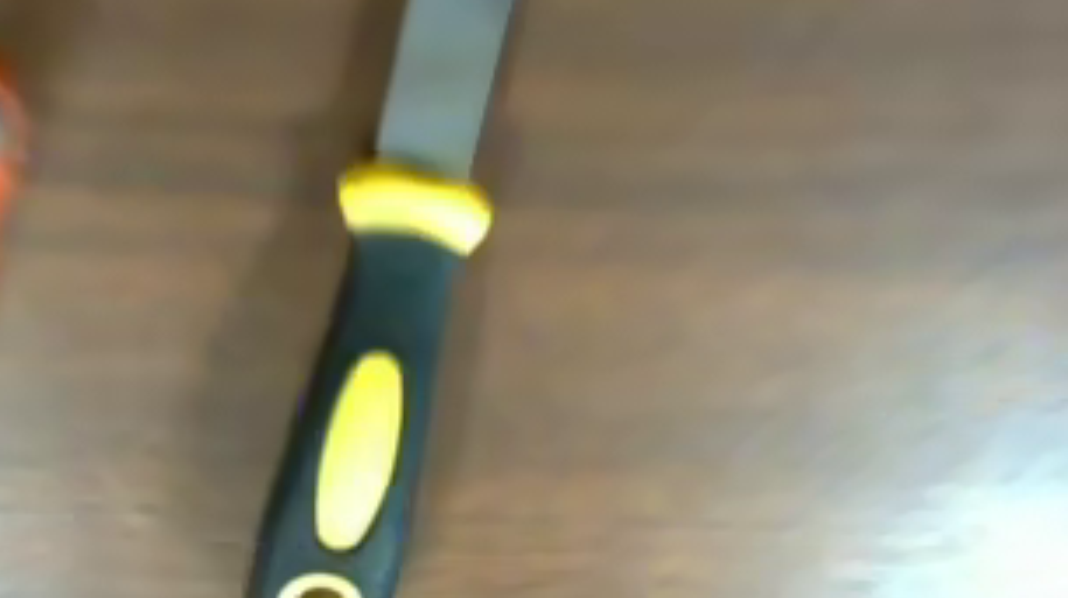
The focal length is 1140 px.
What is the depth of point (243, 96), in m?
0.194
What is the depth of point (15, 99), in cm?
19.2
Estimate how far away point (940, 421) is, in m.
0.225
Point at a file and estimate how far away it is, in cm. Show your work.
Position in the image: (379, 424)
Edges: (340, 200), (486, 235)
Size in the image = sqrt((486 - 340)**2 + (235 - 200)**2) = 150 px
Real size ~ 2.5 cm
Distance from the camera = focal length * real size / size in the image = 1140 * 2.5 / 150 = 19.0 cm
